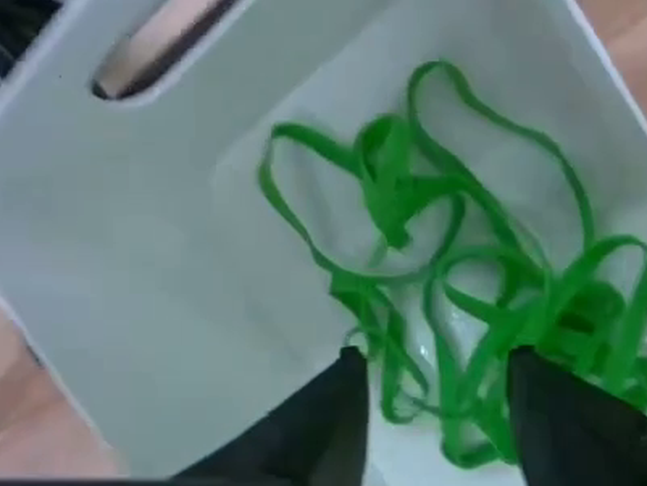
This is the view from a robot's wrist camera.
Question: if the hand moves 5 in straight ahead, does it still fall short of the white basket at (152, 275)
Return a boolean.
Answer: false

Question: Estimate the sideways and vertical offset of the white basket at (152, 275) from the gripper's line of sight.
Answer: 3.2 in to the left, 0.1 in up

